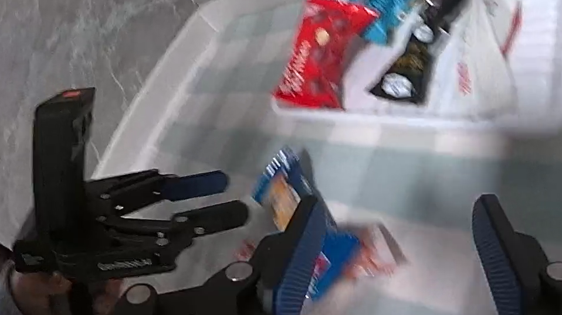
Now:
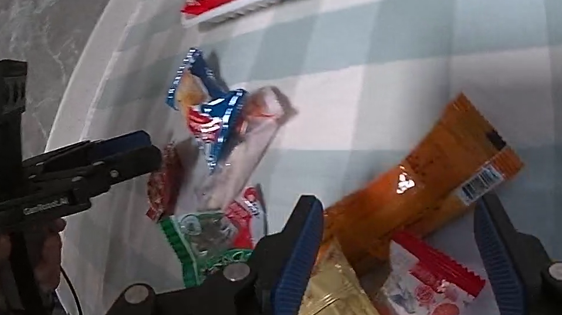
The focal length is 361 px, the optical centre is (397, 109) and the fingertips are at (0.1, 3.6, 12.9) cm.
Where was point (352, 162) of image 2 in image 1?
out of view
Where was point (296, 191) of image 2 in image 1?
out of view
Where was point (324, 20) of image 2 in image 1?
[439, 163]
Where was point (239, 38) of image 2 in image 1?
[339, 146]
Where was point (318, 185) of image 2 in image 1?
out of view
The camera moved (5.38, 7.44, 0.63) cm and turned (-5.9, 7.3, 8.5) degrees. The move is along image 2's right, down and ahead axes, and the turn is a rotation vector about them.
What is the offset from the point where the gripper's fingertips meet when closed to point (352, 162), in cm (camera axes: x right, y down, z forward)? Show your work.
In image 1: out of view, so can't triangulate
Estimated depth ≈ 19.0 cm
Right of the camera = (x - centre x) * depth / focal length = (352 - 397) * 19.0 / 361 = -2.4 cm
Down from the camera = (y - centre y) * depth / focal length = (162 - 109) * 19.0 / 361 = 2.8 cm
From the fingertips = (right, down, depth) - fingertips = (-2.4, 2.8, 19.0) - (0.1, 3.6, 12.9) = (-2.5, -0.8, 6.1) cm
Is that point where the fingertips would close? no
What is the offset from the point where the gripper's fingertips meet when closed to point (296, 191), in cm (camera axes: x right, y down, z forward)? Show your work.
In image 1: out of view, so can't triangulate
Estimated depth ≈ 19.6 cm
Right of the camera ≈ -5.7 cm
Down from the camera ≈ 4.7 cm
From the fingertips = (right, down, depth) - fingertips = (-5.7, 4.7, 19.6) - (0.1, 3.6, 12.9) = (-5.8, 1.1, 6.7) cm
Is that point where the fingertips would close? no
